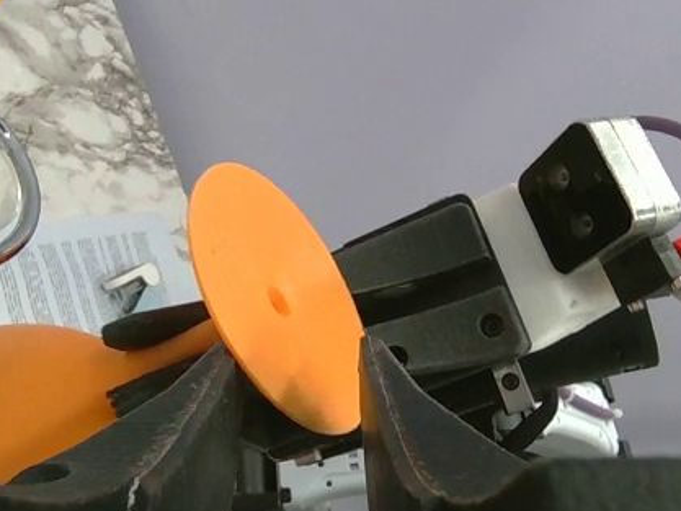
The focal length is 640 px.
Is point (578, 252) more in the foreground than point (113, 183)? Yes.
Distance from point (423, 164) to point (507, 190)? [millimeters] Around 556 mm.
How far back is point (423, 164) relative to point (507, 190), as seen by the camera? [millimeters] Around 548 mm.
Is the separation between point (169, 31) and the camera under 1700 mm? Yes.
